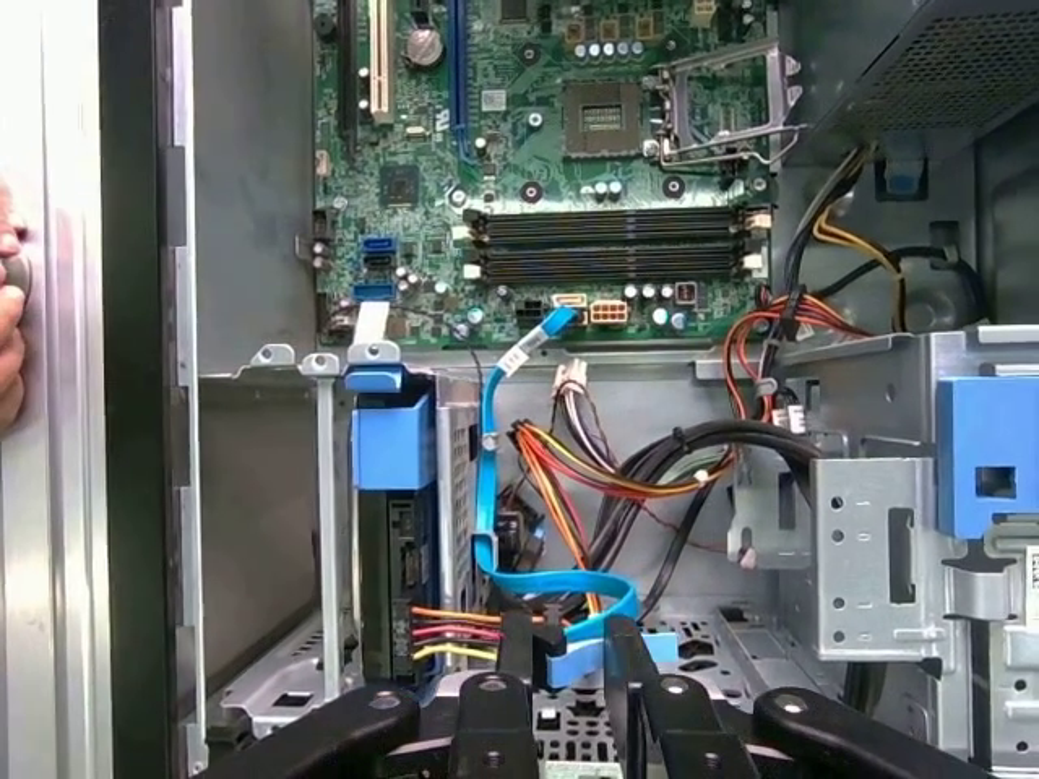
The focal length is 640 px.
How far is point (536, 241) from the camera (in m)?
0.339
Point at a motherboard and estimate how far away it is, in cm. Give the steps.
Pixel: (528, 158)
Endpoints: (317, 173), (770, 173)
Size in the image = 770 − 317 = 453 px
Actual size ≈ 24.3 cm
Depth = focal length × actual size / size in the image = 640 × 24.3 / 453 = 34.3 cm
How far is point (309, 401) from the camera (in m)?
0.357
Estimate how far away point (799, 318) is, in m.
0.296
